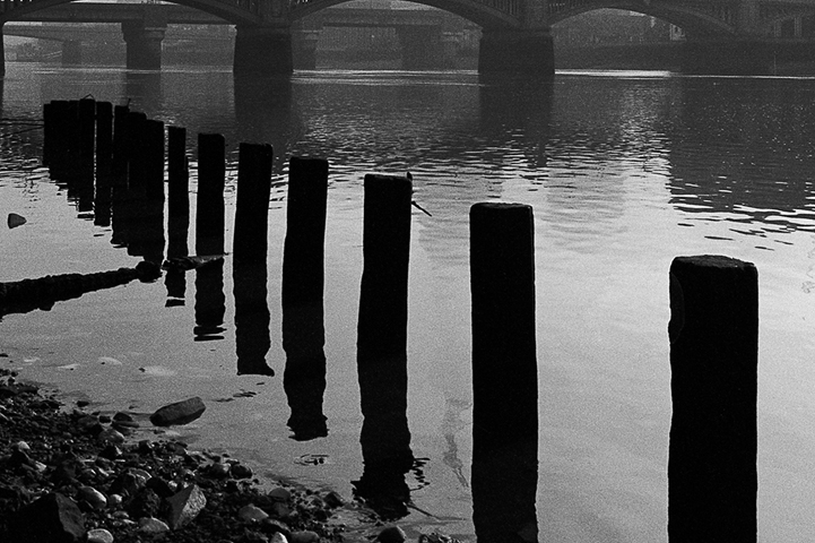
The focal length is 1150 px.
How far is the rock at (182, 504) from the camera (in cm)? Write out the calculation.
Opposite edges: (165, 519), (205, 494)
Actual size ~ 27.2 cm
Apparent size = sqrt((205 - 165)**2 + (519 - 494)**2) = 47 px
Distance = focal length * actual size / apparent size = 1150 * 27.2 / 47 = 665.5 cm
